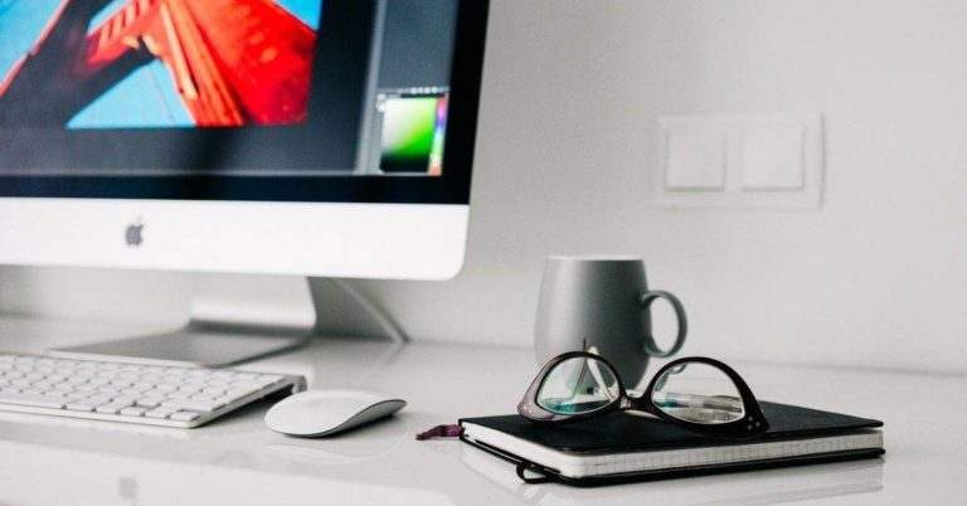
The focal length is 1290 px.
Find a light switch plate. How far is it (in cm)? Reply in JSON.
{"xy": [739, 161], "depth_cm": 116.4}
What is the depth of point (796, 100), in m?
1.15
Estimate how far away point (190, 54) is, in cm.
112.2
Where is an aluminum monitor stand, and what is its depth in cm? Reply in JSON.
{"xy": [220, 325], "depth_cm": 123.2}
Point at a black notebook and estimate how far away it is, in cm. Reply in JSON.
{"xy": [667, 444], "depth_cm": 72.4}
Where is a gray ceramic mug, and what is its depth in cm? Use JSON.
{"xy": [602, 312], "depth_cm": 95.3}
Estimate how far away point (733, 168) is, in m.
1.17
